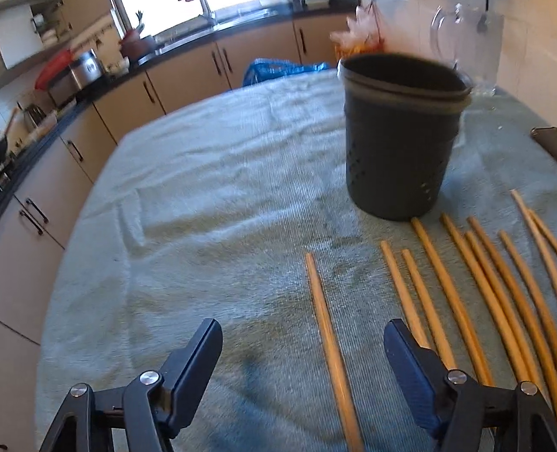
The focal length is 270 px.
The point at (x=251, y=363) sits 5 inches from the camera.
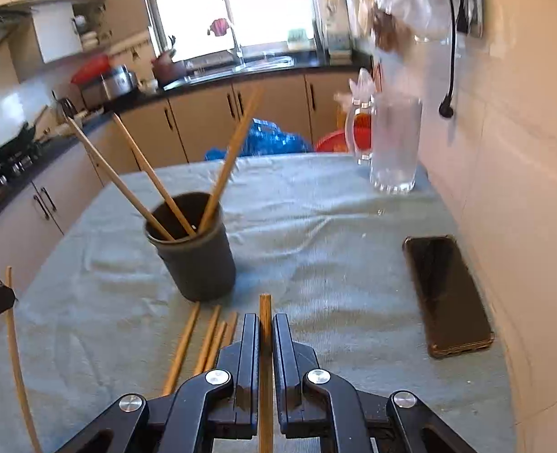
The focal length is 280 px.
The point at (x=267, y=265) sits 14 inches from the camera.
